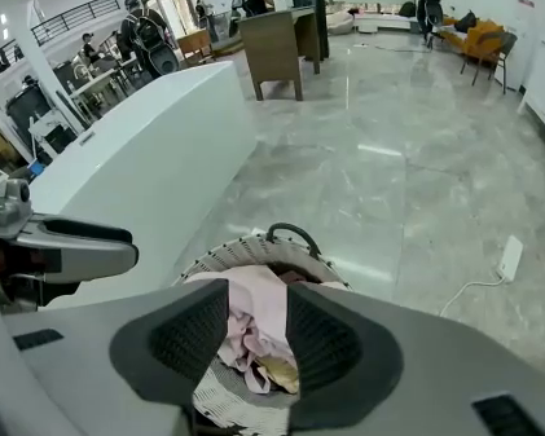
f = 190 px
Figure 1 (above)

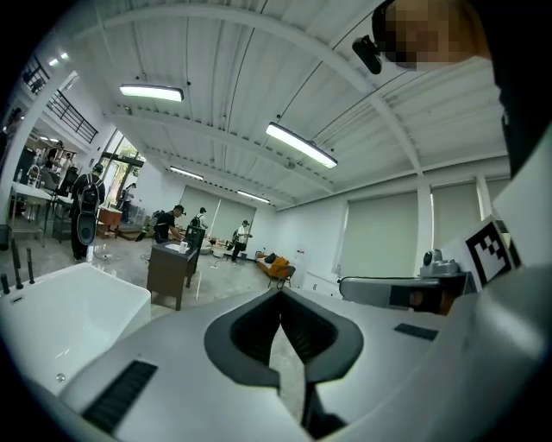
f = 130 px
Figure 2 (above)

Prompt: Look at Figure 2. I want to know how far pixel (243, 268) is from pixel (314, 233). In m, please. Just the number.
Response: 2.679

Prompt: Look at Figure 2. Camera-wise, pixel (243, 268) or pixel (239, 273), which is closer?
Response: pixel (239, 273)

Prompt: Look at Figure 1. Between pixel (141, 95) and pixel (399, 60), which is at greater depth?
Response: pixel (399, 60)

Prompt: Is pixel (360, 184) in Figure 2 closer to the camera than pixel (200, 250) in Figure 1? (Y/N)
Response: N

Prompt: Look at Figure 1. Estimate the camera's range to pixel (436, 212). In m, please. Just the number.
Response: 0.803

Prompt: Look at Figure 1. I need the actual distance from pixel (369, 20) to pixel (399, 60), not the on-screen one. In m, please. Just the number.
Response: 2.651

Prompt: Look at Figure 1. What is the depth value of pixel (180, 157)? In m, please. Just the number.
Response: 0.742

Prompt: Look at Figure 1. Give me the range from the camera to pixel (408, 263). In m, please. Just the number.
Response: 0.722

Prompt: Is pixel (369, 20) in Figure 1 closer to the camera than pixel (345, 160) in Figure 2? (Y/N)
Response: N

